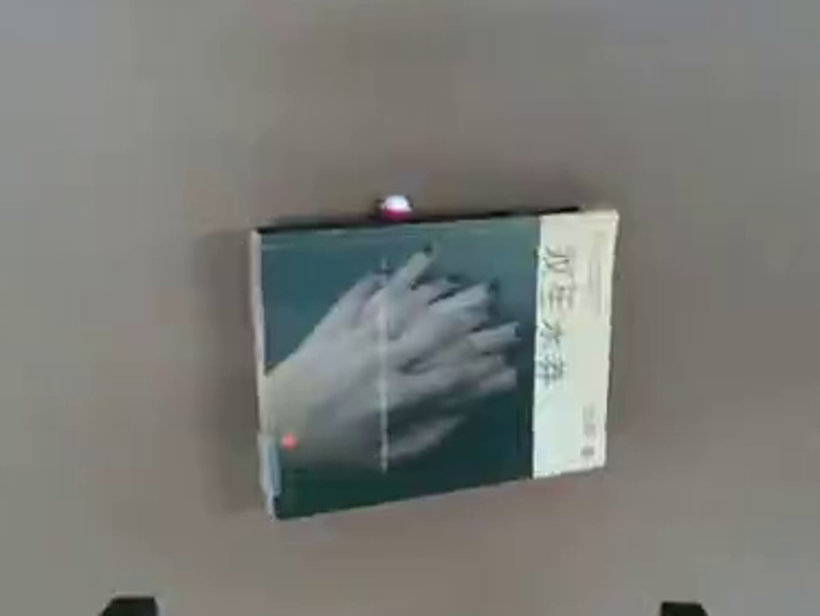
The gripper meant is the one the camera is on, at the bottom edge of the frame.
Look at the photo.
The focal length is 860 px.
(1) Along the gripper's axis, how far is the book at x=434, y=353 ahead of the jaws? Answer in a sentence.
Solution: The approach depth from the fingertips to the book at x=434, y=353 is about 32.6 centimeters.
